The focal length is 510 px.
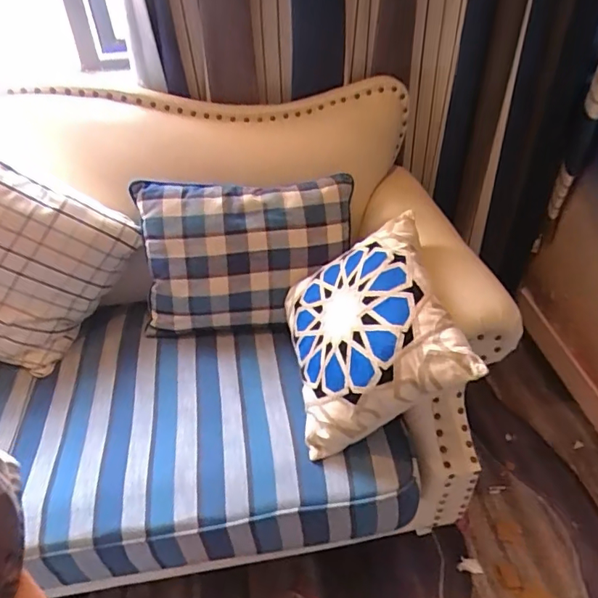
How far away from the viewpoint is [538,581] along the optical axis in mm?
1206

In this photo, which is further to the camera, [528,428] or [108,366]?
[528,428]

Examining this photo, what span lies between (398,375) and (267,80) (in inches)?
32.04

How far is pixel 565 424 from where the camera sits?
1.550m

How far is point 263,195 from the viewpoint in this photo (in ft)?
3.813

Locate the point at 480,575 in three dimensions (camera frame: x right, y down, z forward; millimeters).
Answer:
(433, 658, 1226)

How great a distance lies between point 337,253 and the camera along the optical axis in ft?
3.958

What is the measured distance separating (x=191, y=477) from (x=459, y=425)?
1.849 feet

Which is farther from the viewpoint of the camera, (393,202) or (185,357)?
(393,202)

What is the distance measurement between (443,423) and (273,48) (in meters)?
0.934

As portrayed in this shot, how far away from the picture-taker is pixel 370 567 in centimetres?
119.2

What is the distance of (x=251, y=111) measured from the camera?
1283mm

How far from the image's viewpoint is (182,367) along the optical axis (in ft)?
3.878

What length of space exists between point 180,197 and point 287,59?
0.420 metres

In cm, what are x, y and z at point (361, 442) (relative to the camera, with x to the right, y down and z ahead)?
(11.9, 27.6, 99.0)

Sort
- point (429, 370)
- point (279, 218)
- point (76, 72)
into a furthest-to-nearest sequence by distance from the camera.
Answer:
point (76, 72) → point (279, 218) → point (429, 370)

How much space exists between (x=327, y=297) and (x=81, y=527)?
0.625 metres

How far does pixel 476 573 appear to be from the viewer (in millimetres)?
1227

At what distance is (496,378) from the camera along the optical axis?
1.650 meters

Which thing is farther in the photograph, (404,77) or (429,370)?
(404,77)

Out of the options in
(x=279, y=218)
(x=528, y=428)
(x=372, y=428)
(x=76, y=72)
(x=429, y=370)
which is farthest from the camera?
(x=528, y=428)

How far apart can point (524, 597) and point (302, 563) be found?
1.693ft

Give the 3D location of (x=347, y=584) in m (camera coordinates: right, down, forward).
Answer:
(0.112, 0.652, 1.176)
